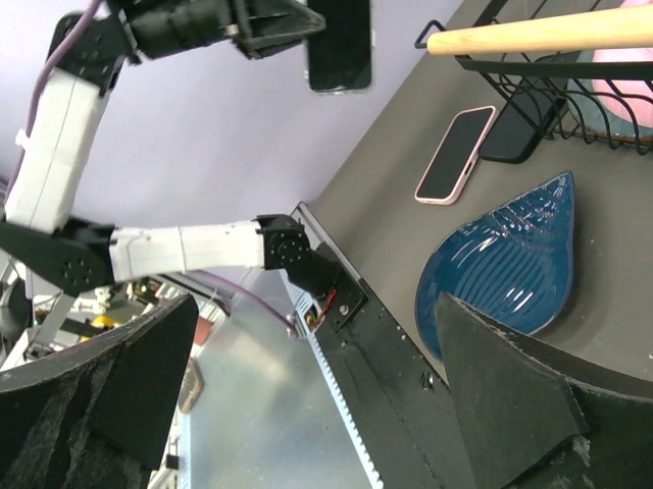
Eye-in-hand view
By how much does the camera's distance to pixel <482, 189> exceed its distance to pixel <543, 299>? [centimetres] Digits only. 15.4
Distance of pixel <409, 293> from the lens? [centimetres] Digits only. 50.4
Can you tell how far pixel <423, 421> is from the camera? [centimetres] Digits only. 39.7
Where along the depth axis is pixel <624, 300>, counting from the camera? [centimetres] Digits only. 31.4
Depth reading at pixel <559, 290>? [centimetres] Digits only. 32.9
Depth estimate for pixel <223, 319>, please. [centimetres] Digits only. 91.8
